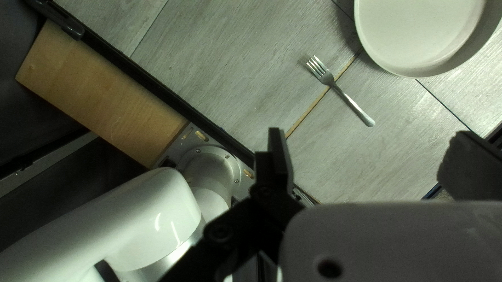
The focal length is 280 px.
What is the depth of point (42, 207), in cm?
59.3
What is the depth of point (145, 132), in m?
0.537
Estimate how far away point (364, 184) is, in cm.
57.7
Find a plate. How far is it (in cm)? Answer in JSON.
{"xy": [415, 35], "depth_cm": 49.4}
